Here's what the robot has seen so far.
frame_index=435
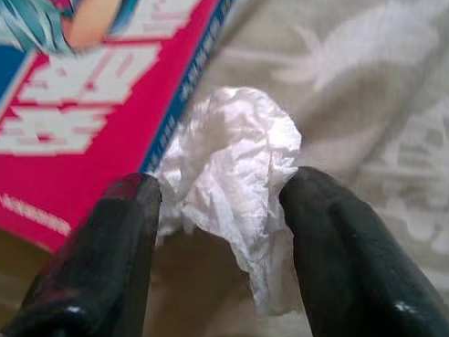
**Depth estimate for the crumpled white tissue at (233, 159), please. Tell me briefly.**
Depth: 108 mm.

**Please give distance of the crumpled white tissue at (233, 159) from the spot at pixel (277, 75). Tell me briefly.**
roughly 34 mm

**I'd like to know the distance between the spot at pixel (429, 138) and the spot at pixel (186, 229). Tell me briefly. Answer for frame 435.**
~89 mm

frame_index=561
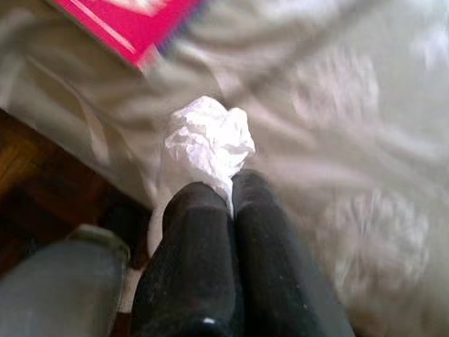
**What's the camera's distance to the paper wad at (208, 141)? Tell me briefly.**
It's 98 mm away.

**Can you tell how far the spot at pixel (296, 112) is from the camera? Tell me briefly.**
244 mm or so.

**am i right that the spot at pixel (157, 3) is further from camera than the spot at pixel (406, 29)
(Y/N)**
N

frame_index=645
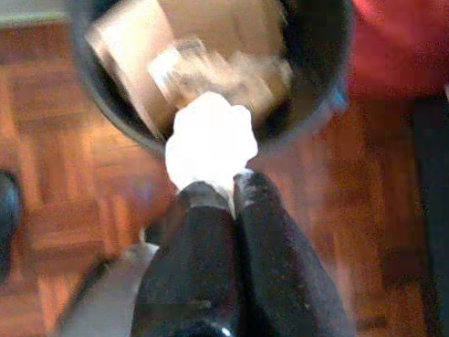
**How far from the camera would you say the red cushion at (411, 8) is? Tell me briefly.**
It's 462 mm away.

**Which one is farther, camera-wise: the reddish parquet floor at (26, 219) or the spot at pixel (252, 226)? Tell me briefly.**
The reddish parquet floor at (26, 219).

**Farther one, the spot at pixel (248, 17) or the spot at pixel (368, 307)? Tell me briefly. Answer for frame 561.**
Farther: the spot at pixel (368, 307)

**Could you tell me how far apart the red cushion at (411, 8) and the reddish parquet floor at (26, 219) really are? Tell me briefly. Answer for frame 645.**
roughly 681 mm

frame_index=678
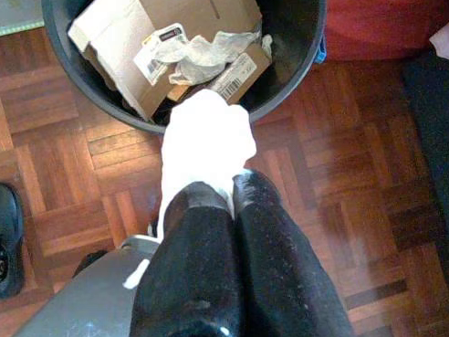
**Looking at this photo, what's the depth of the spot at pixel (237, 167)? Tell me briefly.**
The spot at pixel (237, 167) sits about 100 mm away.

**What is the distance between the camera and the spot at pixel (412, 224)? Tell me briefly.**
Somewhere near 723 mm.

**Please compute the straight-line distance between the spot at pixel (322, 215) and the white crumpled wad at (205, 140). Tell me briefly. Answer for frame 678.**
626 mm or so.

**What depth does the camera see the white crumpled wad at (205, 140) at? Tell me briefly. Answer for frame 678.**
About 106 mm.

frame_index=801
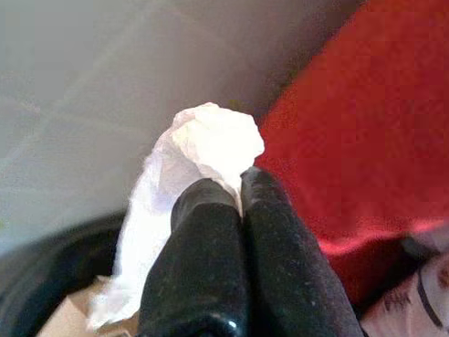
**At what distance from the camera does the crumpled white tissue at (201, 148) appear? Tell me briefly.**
Around 97 mm.

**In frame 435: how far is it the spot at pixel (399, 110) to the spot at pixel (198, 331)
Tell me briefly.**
101 mm or so.

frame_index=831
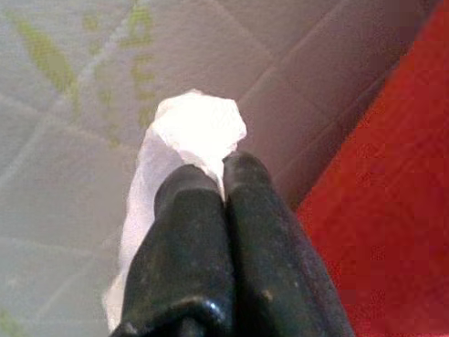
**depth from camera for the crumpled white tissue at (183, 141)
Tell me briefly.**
Somewhere near 89 mm.

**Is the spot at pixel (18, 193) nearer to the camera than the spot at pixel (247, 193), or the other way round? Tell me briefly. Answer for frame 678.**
That's the spot at pixel (247, 193).

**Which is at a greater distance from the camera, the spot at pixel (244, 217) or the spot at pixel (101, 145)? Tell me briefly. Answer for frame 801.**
The spot at pixel (101, 145) is the more distant one.

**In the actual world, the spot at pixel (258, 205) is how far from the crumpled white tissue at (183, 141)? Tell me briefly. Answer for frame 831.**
They're about 29 mm apart.

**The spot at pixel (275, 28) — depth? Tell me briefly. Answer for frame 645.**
434 mm or so.

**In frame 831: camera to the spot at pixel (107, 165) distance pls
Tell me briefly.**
I'd say 236 mm.

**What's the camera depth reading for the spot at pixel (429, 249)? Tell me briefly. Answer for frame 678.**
Estimated at 729 mm.

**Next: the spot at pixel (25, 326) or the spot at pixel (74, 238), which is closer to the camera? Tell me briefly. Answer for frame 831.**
The spot at pixel (74, 238), I think.

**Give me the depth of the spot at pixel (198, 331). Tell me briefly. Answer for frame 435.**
122 mm or so.

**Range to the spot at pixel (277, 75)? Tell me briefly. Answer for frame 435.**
Somewhere near 121 mm.

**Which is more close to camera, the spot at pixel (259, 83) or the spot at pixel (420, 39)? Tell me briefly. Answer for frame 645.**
The spot at pixel (259, 83) is nearer.

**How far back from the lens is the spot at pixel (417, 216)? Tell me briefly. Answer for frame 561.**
Its depth is about 264 mm.

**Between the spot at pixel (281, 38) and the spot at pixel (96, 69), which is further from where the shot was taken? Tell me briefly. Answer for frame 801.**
Probably the spot at pixel (281, 38).

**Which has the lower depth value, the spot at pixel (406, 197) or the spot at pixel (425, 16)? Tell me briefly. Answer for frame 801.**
the spot at pixel (425, 16)

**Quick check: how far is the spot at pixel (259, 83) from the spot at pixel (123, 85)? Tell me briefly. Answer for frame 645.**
Roughly 154 mm in a straight line.

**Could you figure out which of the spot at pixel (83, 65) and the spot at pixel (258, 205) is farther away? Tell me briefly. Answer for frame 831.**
The spot at pixel (83, 65) is further away.

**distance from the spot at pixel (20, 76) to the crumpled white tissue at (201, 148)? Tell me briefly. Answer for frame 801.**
About 163 mm.

